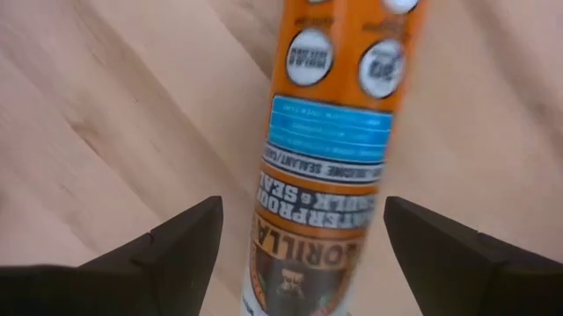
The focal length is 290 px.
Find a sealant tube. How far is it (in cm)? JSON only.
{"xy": [330, 140], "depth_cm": 8.8}
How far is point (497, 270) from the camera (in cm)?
5.8
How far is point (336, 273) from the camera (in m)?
0.101
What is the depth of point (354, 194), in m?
0.094
